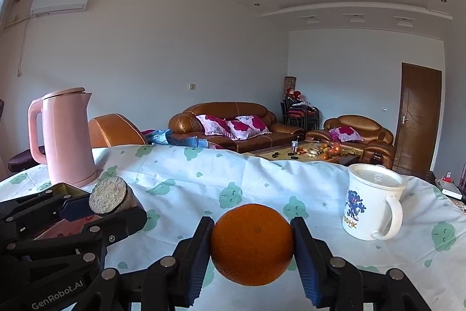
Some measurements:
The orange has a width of 42 mm.
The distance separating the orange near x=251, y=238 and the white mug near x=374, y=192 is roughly 217 mm.
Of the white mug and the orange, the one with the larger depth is the white mug.
